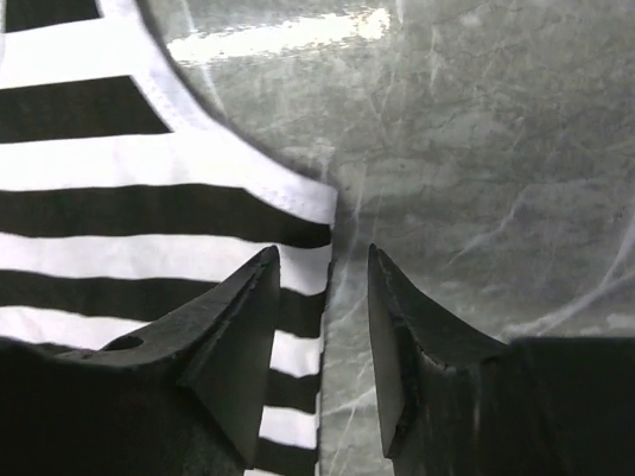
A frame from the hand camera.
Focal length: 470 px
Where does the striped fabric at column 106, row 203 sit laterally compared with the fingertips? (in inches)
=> With respect to the gripper tips, the lateral displacement of the striped fabric at column 106, row 203 is 3 inches to the left.
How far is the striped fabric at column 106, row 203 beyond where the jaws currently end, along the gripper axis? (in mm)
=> Measured along the approach axis, the fingertips are short of the striped fabric at column 106, row 203 by 30 millimeters.
